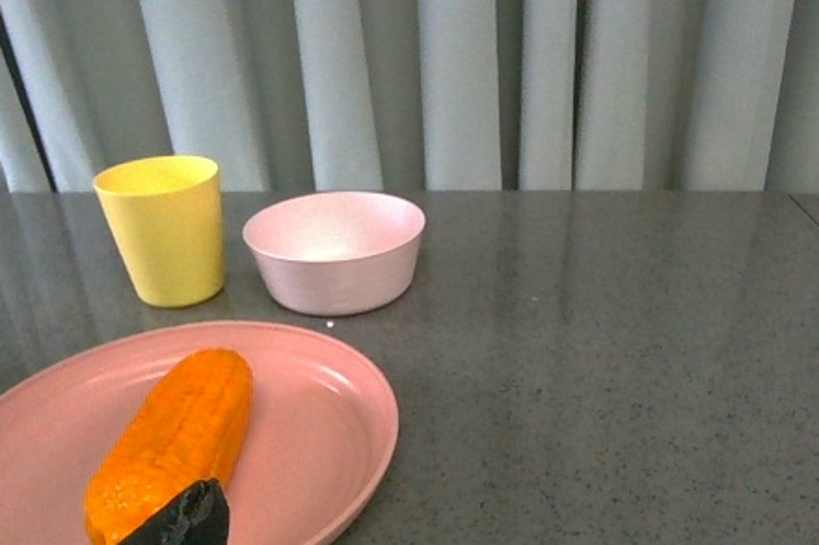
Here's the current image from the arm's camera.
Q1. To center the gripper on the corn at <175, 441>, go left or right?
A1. left

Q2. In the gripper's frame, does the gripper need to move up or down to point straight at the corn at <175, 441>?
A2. down

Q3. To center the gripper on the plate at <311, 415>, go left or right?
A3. left

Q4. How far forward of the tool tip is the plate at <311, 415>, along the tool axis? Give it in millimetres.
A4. 229 millimetres

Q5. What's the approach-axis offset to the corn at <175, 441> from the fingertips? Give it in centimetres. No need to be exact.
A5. 16 centimetres

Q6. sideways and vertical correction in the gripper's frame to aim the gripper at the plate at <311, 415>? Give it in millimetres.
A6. left 76 millimetres, then down 158 millimetres

